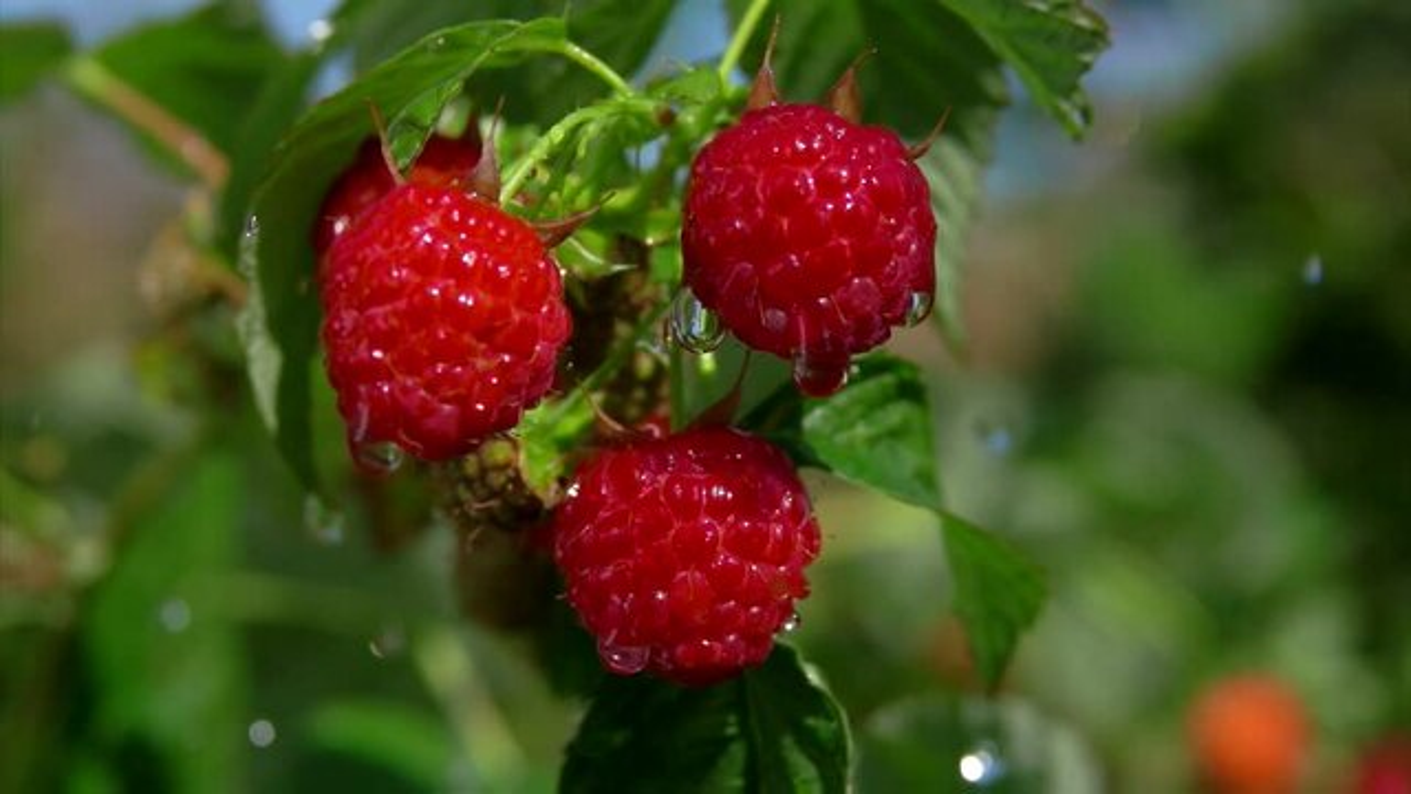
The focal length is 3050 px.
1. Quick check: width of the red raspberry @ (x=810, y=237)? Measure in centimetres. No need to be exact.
2 centimetres
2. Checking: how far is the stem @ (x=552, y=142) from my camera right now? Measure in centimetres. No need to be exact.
22 centimetres
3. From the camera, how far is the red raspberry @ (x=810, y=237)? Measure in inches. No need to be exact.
9 inches
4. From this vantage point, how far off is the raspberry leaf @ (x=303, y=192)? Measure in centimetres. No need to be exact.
24 centimetres
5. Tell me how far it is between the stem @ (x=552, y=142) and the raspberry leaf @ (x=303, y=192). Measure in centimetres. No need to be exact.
3 centimetres
